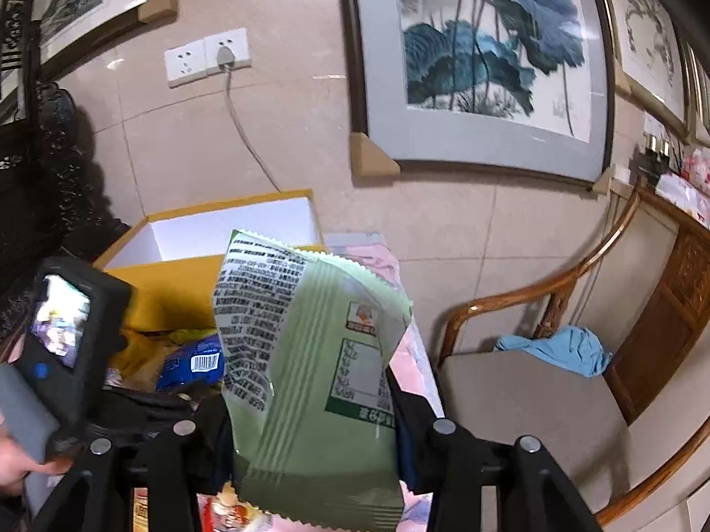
- the green bag @ [314, 380] breadth (metres): 0.052
- camera range to the box @ [221, 238] (metres): 0.537
- the green bag @ [314, 380] distance from lens (metres): 0.087
